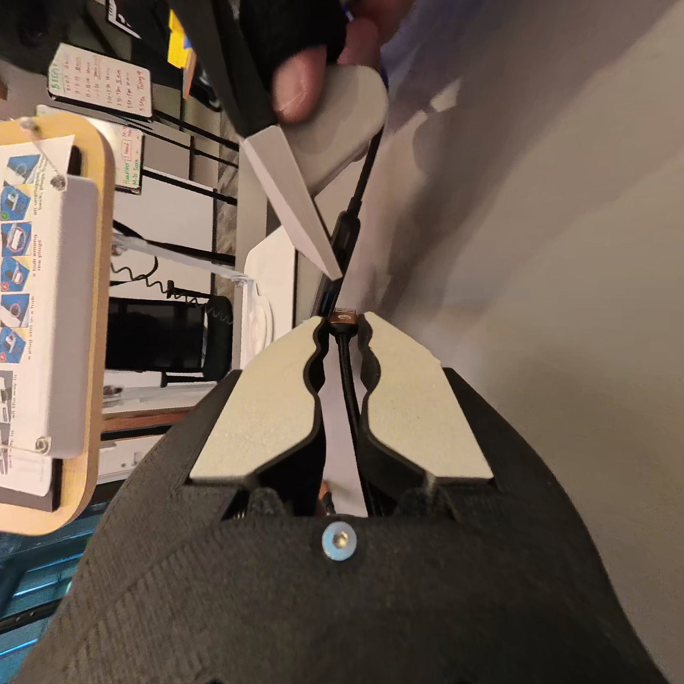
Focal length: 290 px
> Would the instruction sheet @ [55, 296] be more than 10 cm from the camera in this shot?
yes
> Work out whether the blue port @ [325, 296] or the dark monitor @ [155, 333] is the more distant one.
dark monitor
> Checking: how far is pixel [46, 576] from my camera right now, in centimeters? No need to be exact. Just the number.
353
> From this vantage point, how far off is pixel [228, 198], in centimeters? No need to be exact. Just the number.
137
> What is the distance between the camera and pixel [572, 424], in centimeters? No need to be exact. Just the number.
10
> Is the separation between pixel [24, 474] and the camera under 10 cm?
no
